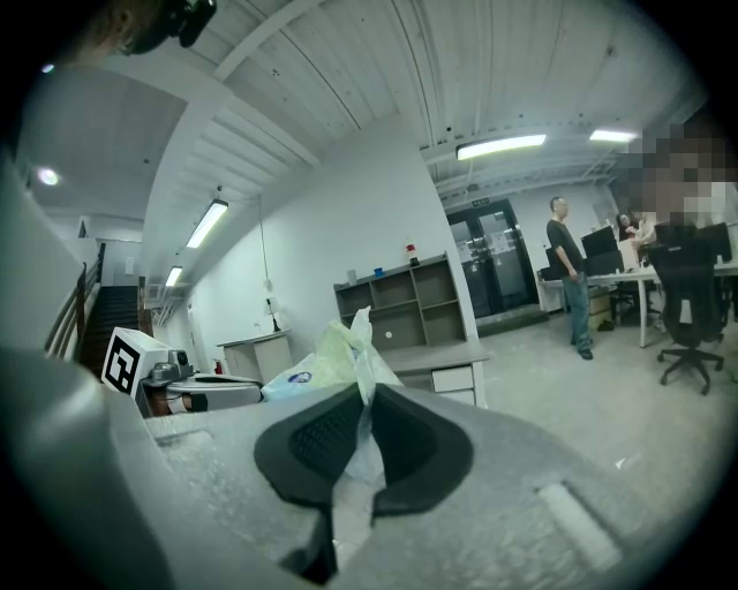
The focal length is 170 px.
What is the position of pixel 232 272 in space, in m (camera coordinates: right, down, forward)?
(-2.106, -0.351, 2.254)

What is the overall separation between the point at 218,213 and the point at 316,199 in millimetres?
1245

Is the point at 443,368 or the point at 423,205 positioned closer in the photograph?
the point at 443,368

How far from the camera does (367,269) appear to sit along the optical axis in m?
1.409

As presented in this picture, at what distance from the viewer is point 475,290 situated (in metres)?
3.468

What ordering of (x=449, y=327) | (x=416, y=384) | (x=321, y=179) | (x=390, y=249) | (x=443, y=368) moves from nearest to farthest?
(x=443, y=368)
(x=416, y=384)
(x=449, y=327)
(x=390, y=249)
(x=321, y=179)

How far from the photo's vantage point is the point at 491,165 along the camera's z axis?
6.807ft

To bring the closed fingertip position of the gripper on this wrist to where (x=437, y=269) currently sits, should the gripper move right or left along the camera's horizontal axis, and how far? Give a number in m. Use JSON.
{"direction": "right", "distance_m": 0.497}

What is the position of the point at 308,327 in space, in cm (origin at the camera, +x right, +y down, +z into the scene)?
(-61.4, 32.5, 167.3)

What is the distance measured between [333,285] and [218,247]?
9.117 feet

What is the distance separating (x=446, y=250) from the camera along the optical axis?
3.852 feet

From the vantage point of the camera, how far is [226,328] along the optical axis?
2.384 meters

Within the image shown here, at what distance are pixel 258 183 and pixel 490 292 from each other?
14.931 ft

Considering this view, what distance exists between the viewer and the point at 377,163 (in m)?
1.346

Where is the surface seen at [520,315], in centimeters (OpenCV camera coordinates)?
(314.4, 41.3, 295.8)

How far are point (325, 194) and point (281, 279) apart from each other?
3.348 feet

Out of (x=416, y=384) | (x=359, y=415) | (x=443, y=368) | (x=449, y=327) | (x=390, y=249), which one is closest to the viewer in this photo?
(x=359, y=415)

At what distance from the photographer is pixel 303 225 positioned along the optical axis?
167.6cm

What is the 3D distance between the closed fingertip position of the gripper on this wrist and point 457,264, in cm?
124.7

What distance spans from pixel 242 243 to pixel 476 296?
444.7cm

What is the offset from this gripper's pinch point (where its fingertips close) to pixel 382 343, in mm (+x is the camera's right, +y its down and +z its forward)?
(108, 343, 1279)

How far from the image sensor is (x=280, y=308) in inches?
72.07

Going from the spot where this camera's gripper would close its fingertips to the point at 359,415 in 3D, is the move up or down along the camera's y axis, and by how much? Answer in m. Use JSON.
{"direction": "down", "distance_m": 0.024}

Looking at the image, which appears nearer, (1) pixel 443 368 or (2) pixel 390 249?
(1) pixel 443 368

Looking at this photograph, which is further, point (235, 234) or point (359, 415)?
point (235, 234)

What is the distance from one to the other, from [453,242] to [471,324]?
59.6 cm

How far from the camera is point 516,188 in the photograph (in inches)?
104.13
